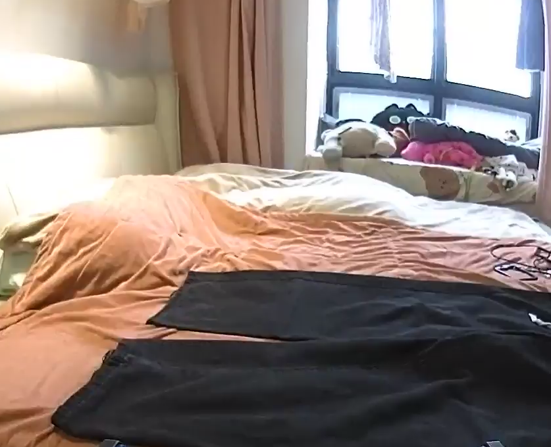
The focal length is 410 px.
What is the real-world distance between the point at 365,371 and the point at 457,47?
253.6 cm

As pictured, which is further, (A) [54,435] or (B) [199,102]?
(B) [199,102]

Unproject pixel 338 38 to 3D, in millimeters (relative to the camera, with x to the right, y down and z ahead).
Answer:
(376, -1214, 2398)

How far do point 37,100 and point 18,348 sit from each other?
2.792 ft

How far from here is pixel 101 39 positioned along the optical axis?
138.7cm

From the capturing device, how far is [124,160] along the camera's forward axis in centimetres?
156.6

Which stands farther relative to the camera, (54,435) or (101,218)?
(101,218)

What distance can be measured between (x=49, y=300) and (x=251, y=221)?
24.32 inches

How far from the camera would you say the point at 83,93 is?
1311 mm

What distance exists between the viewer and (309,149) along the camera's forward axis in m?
2.006

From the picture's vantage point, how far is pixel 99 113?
1.414m

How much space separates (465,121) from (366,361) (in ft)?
8.043

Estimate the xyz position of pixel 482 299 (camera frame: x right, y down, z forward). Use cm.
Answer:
(40.0, 13.1, 70.3)

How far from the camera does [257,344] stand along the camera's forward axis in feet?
1.782

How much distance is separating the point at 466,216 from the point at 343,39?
1536 mm

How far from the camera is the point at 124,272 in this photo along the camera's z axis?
0.782 metres

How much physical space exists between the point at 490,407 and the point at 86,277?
2.400 ft

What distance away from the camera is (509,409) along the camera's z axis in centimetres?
37.3

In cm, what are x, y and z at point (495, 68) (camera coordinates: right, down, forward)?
(142.5, -114.6, 232.5)

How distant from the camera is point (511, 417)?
35.7 cm

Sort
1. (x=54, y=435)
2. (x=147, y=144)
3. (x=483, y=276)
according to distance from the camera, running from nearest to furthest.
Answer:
1. (x=54, y=435)
2. (x=483, y=276)
3. (x=147, y=144)

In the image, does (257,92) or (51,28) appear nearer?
(51,28)

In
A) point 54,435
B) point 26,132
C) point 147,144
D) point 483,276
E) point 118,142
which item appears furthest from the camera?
point 147,144
